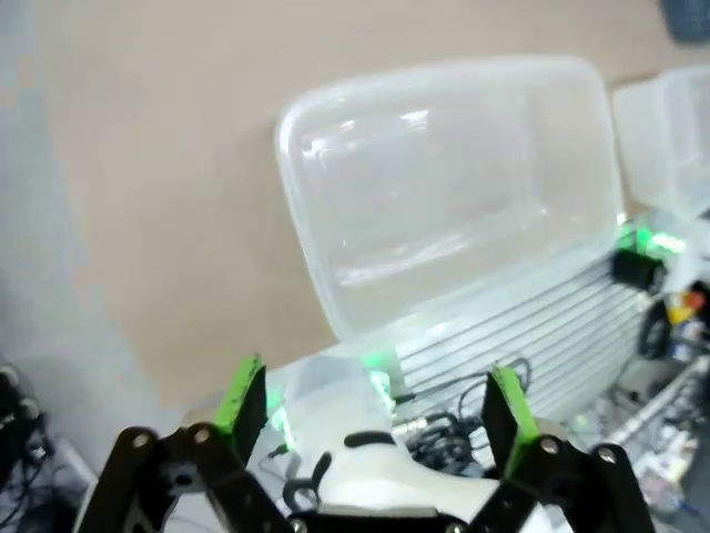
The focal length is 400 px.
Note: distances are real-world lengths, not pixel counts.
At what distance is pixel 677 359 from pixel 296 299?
1120 mm

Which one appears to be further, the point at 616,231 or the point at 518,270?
the point at 518,270

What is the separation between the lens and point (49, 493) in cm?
121.1

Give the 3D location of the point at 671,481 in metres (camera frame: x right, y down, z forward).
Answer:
(0.932, 0.614, 0.796)

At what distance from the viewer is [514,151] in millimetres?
425

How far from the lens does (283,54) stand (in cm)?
33.4

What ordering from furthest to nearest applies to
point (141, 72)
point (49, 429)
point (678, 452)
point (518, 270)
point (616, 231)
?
point (49, 429)
point (678, 452)
point (518, 270)
point (616, 231)
point (141, 72)

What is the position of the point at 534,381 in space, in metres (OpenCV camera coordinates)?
(0.353, 0.214, 0.721)

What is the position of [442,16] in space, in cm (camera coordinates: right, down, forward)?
(9.3, -27.4, 36.3)

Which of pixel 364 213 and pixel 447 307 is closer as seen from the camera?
pixel 364 213

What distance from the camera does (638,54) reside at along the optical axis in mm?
449

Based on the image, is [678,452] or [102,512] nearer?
[102,512]

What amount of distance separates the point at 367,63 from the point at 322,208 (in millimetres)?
151

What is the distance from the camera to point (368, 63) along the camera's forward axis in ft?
1.174

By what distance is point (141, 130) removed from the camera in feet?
1.036

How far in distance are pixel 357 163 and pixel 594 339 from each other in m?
0.675

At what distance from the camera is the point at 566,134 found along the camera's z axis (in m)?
0.441

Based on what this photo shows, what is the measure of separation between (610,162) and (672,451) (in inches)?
43.62

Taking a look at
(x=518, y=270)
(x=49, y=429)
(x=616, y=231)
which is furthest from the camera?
(x=49, y=429)

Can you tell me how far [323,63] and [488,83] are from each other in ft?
0.608

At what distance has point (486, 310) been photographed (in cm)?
63.9

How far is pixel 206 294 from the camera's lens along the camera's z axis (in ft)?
1.217

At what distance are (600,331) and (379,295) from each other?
60.9cm
